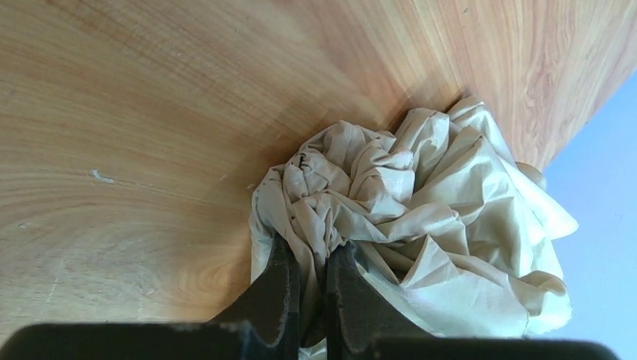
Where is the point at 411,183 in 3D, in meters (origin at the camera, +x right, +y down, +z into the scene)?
(0.035, 0.001, 0.155)

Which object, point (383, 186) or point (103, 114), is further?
point (383, 186)

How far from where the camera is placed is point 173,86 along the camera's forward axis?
0.314ft

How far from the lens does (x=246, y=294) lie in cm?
9.0

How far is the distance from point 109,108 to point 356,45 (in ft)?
0.251

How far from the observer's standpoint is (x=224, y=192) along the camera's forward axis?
0.439ft

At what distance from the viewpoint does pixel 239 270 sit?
6.89 inches

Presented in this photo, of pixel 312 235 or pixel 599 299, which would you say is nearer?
pixel 312 235

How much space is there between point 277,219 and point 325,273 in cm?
2.5

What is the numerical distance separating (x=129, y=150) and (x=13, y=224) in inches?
1.15

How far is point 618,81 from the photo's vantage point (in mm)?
586

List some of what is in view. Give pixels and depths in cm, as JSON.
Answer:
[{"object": "wooden worktop", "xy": [79, 105], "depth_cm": 8.3}, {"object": "umbrella", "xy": [426, 210], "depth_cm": 14.5}]

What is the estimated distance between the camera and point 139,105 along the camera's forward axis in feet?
0.305

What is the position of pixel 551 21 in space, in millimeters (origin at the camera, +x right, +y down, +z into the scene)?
(134, -91, 239)

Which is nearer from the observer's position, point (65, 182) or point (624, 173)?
point (65, 182)

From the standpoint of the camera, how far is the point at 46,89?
0.253 ft

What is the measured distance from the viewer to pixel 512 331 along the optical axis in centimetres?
14.6

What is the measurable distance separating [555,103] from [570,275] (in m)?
0.394
